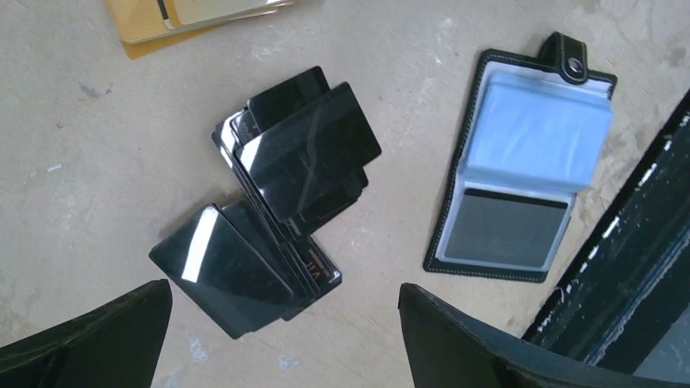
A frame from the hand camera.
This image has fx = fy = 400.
1. how far left or right do the fingers have to go to be in line with the card holder near 538,115
Use centimeters. Roughly is fine.
16 centimetres right
2. Along the approach direction, how far must the gripper still advance to reach the card holder near 538,115 in centimeters? Roughly is fine.
15 centimetres
